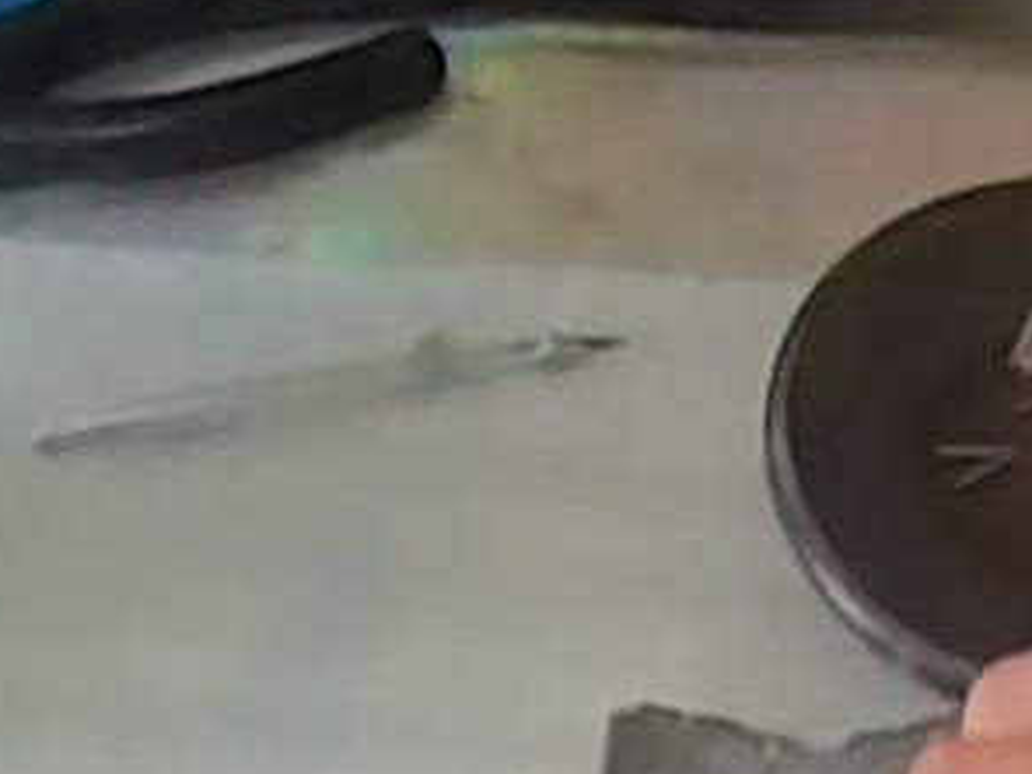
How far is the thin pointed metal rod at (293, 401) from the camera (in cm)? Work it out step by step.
Edge pixels: (36, 451), (615, 332)
Actual size ≈ 11.1 cm
Apparent size = √((615 - 36)² + (451 - 332)²) = 591 px
Focal length ≈ 2320 px
Depth = focal length × actual size / apparent size = 2320 × 11.1 / 591 = 43.6 cm
